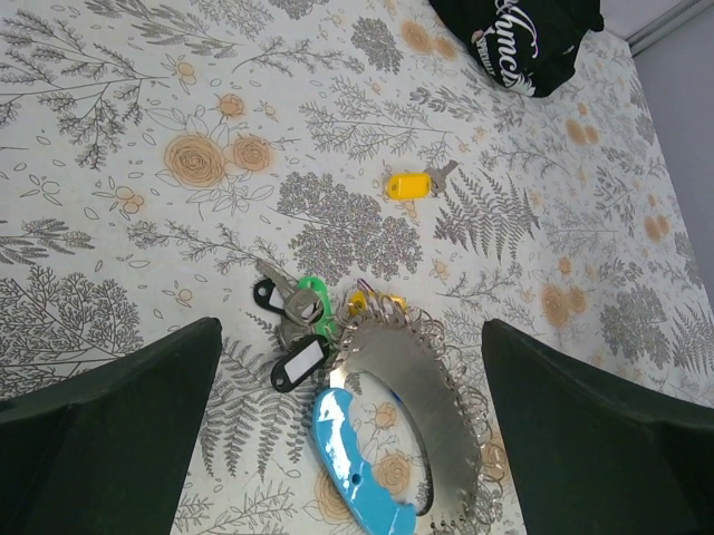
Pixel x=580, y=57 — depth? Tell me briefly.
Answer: The depth is 25.0 inches.
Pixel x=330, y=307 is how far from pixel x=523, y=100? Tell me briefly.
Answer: Roughly 15.1 inches in a straight line.
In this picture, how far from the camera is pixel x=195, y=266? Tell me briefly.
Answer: Close to 10.6 inches.
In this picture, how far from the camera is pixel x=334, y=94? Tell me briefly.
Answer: Depth: 14.5 inches.
